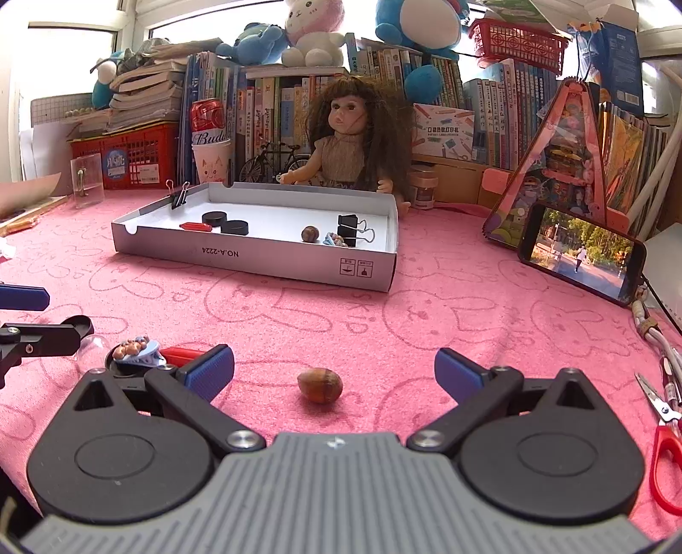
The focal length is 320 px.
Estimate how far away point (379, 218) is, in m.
0.443
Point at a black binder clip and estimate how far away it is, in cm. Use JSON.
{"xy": [349, 226], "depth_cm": 33.9}
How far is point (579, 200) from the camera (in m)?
0.317
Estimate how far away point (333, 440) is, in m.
0.056
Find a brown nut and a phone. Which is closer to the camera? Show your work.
Brown nut: at (320, 385), depth: about 14.9 cm
Phone: at (595, 258), depth: about 28.2 cm
Comparison: 14.9 < 28.2
Answer: brown nut
